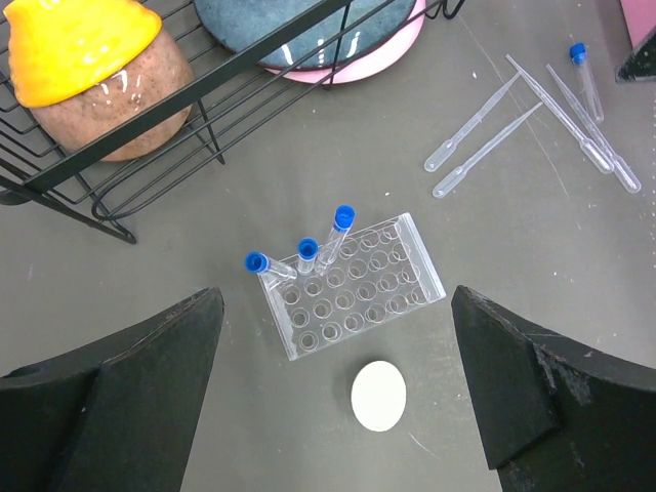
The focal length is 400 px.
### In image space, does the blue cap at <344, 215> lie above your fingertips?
Yes.

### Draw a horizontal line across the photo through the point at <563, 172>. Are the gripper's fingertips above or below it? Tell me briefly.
In the photo, the gripper's fingertips are below the point at <563, 172>.

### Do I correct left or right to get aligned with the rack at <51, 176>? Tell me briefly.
Left!

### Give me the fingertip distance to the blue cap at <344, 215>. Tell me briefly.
About 13.2 cm straight-line.

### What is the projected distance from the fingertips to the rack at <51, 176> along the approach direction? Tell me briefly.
Something like 7.2 cm.

